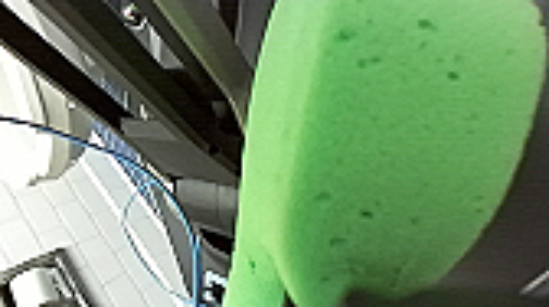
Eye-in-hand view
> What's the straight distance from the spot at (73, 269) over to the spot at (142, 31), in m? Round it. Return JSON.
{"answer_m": 0.93}
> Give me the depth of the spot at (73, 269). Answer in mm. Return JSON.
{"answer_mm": 995}
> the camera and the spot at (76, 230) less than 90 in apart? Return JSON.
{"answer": true}
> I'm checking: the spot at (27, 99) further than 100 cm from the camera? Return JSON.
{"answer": false}
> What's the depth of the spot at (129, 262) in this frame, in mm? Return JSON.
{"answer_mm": 1086}
